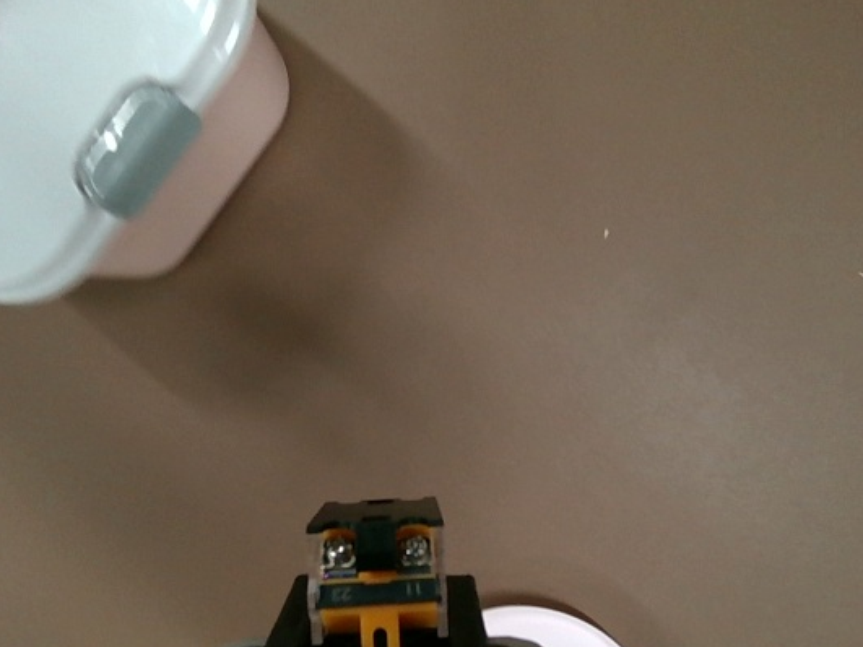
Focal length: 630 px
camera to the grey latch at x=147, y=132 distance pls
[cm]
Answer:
Somewhere near 29.8 centimetres.
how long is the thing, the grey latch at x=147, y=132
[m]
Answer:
Roughly 0.066 metres.
